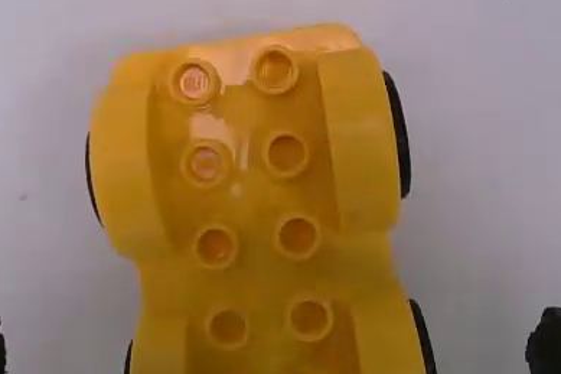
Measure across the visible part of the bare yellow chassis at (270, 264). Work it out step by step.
Actual size: about 4.9 cm
Endpoints: (138, 282), (390, 248)
Size in pixels = sqrt((390 - 138)^2 + (282 - 248)^2) = 254 px
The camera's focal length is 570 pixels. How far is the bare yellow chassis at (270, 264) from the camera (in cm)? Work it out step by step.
Distance from the camera = focal length * actual size / size in pixels = 570 * 4.9 / 254 = 11.0 cm
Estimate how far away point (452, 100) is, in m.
0.129
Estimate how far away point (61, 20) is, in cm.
13.3
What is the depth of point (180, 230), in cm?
10.7
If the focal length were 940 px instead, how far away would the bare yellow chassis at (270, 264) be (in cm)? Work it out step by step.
Distance from the camera = focal length * actual size / size in pixels = 940 * 4.9 / 254 = 18.1 cm
